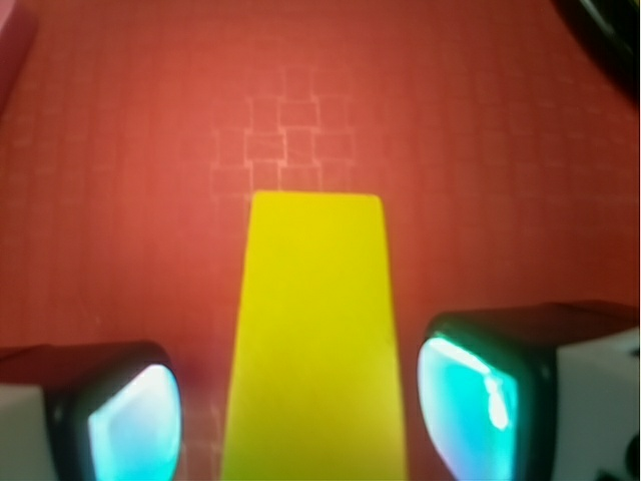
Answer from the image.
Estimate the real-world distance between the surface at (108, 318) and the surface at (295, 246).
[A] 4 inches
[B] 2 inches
[B]
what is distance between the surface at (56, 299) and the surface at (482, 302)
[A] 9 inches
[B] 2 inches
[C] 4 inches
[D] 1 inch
[C]
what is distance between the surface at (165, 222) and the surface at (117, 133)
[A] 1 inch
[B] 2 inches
[A]
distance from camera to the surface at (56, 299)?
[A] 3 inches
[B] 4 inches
[A]
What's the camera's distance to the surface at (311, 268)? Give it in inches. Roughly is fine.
3 inches
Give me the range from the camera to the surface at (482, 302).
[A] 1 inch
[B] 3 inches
[B]
